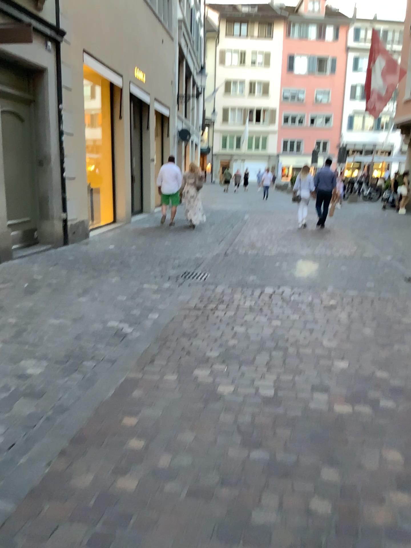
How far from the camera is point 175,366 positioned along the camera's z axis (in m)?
3.14

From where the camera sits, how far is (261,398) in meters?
2.69

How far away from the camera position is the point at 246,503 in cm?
184

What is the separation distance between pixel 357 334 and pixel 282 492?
6.79ft

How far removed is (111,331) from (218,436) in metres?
1.86

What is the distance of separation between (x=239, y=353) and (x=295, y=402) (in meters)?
0.77

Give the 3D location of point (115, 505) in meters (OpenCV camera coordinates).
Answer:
(-0.36, 0.95, 1.82)

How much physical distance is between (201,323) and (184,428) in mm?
1763

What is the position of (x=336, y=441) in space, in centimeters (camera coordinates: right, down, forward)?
(65, 86, 227)

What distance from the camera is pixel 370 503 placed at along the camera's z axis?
182cm

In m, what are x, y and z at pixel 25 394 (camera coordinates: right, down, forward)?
(-1.07, 0.75, 2.71)

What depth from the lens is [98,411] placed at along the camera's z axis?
8.31ft

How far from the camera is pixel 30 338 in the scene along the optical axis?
370cm

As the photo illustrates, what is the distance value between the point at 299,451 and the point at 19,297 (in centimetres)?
359

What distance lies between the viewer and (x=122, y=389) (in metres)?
2.79

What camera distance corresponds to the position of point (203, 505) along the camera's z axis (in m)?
1.84

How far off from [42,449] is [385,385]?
1.98 metres

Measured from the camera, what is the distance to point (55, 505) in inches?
72.1
